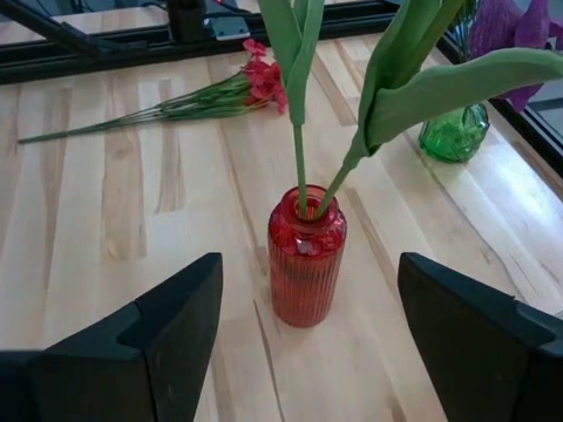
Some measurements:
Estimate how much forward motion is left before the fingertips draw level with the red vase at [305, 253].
Approx. 0.115 m.
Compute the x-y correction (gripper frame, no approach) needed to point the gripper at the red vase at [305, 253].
Right: 0.002 m, then down: 0.054 m.
